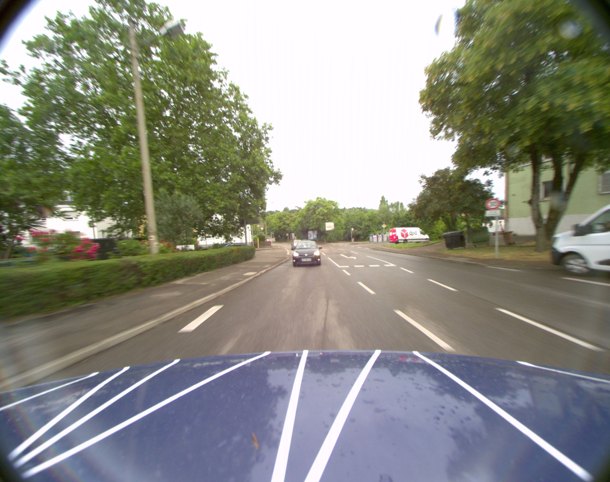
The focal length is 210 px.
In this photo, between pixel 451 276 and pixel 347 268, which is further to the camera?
pixel 347 268

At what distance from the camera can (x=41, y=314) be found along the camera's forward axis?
4807 millimetres

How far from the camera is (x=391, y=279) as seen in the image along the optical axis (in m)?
7.94

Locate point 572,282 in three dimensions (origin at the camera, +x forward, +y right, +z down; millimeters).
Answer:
(6561, 8160, 1194)

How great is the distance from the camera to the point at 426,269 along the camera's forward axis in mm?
10311

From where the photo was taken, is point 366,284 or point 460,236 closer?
point 366,284

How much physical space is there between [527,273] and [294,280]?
9.05 meters

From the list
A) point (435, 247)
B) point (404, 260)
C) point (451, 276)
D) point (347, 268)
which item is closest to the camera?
point (451, 276)

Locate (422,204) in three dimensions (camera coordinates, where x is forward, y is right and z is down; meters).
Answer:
(15.43, 8.36, -2.78)

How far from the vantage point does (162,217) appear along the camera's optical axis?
35.9ft

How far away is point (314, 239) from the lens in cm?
6069

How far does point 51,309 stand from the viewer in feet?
16.1

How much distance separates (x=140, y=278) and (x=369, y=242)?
39.6m

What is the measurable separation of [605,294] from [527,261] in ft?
14.8

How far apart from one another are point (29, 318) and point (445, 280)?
1127 centimetres

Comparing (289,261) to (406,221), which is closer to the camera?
(289,261)

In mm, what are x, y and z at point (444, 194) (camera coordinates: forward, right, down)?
(17176, 11063, -3882)

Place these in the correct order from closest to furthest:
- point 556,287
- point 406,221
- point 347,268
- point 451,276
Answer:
point 556,287 < point 451,276 < point 347,268 < point 406,221

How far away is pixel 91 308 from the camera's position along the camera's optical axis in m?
5.46

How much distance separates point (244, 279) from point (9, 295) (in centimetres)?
595

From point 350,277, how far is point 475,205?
1085 centimetres

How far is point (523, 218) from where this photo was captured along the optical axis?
57.0 feet

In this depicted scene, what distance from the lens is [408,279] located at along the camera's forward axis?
26.5 feet
